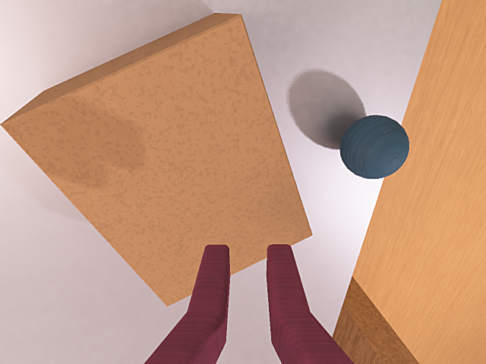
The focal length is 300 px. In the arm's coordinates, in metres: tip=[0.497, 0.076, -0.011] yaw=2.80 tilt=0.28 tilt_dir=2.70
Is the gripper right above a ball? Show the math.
Ball: pixel (374, 147)
Going straight down, the gripper lands at: (227, 209)
Offset right in the picture: about 0.096 m
Offset up in the picture: about 0.015 m
Picture right, in the arm's axes = (cos(yaw), sin(yaw)) = (cos(2.80), sin(2.80)) = (-0.942, 0.335)
Picture up, in the arm's axes = (-sin(yaw), cos(yaw)) = (-0.335, -0.942)
Move = offset right * picture right + offset up * picture up = 0.096 * (-0.942, 0.335) + 0.015 * (-0.335, -0.942) = (-0.095, 0.018) m
New position = tip + move = (0.497, 0.076) + (-0.095, 0.018) = (0.402, 0.094) m
Distance to move = sqrt((-0.095)^2 + 0.018^2) = 0.097 m
Lined up (within 0.02 m)? 0.097 >= 0.02, so no
